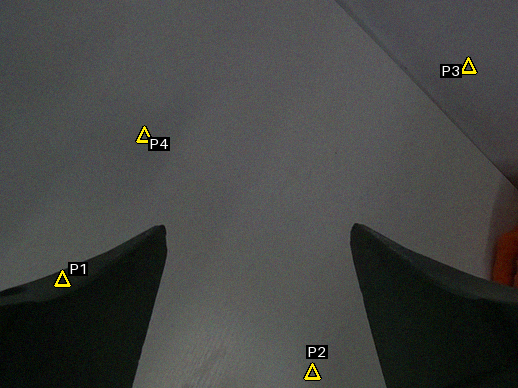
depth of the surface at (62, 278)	8.9 cm
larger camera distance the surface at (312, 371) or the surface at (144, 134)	the surface at (312, 371)
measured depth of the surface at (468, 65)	42.2 cm
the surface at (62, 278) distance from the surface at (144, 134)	21.7 cm
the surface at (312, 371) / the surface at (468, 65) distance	43.5 cm
